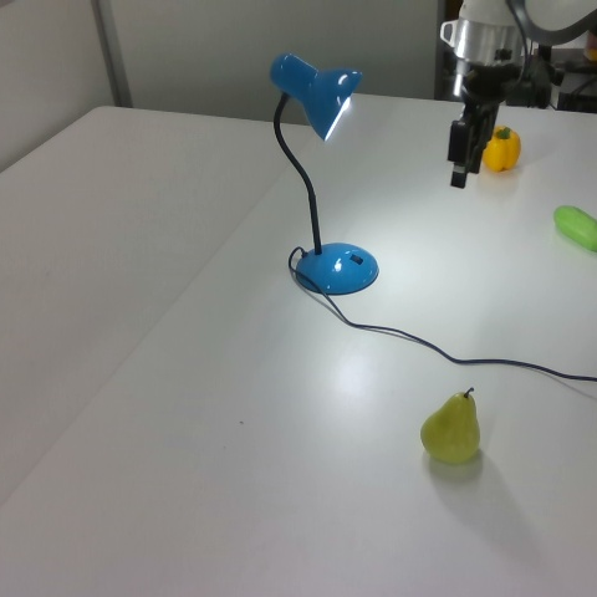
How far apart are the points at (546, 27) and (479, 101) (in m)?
0.17
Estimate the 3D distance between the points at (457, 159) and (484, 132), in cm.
7.8
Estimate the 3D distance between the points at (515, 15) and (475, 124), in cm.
18.3
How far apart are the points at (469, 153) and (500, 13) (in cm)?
18.7
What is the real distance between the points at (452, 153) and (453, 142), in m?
0.02
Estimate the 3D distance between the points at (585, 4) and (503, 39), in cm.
14.7
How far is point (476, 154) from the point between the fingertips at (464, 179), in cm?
4.1
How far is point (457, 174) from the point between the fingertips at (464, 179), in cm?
4.8
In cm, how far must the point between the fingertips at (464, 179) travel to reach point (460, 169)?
5.2
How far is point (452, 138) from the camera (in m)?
1.01
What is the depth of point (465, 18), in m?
0.96
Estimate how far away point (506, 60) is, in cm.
97.2
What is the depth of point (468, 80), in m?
0.99
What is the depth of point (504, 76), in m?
0.99
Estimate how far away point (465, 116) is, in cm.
101.9
